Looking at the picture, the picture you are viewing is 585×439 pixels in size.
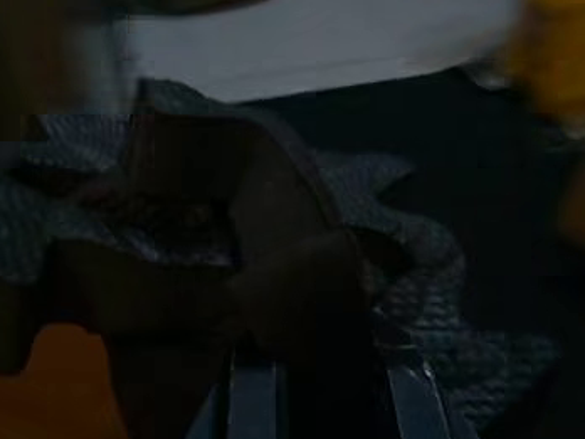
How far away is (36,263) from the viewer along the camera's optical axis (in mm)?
102

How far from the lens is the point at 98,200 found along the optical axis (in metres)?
0.116

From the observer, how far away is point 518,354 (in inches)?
4.19

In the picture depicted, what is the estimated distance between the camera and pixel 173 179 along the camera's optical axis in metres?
0.111

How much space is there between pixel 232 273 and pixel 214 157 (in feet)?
0.063

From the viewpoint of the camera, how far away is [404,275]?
111mm

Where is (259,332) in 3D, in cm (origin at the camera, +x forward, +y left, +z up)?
(9.1, 0.4, -1.5)

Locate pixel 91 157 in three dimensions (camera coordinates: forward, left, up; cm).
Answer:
(12.4, 3.6, 1.1)

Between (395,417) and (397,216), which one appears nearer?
(395,417)

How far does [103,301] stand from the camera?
110 millimetres

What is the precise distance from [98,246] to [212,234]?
0.060 feet

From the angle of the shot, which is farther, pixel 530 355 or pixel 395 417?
pixel 530 355

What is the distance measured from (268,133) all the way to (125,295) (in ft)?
0.112

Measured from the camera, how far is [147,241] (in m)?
0.111

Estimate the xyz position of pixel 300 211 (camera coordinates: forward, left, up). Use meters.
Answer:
(0.100, -0.001, 0.001)

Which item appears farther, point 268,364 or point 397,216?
point 397,216

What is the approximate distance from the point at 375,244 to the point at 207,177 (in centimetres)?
3.0

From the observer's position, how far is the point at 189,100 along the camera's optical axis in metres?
0.111

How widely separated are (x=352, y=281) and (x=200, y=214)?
0.034 metres

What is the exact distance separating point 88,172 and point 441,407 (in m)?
0.073

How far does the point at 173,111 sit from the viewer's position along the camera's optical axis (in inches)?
4.24
